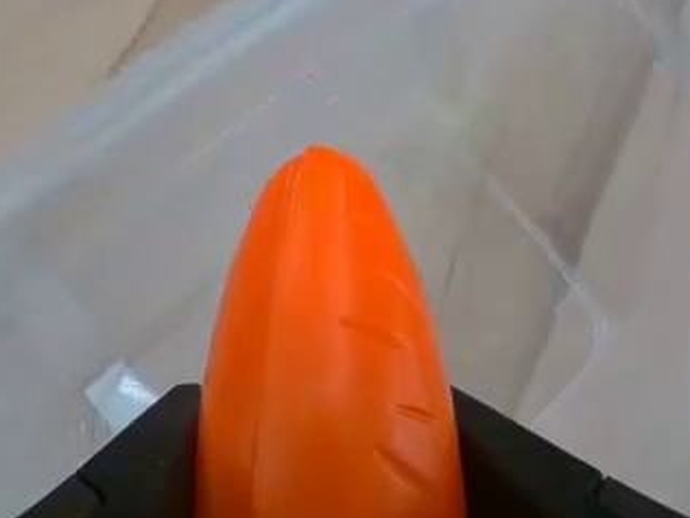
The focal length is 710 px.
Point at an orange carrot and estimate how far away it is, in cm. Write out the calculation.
Location: (322, 398)
Edge pixels: (199, 414), (455, 414)
Apparent span = 455 − 199 = 256 px
Real span ≈ 3.2 cm
Depth = focal length × real span / apparent span = 710 × 3.2 / 256 = 8.9 cm
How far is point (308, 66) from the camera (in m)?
0.200
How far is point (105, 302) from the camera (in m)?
0.177
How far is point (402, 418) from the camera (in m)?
0.085
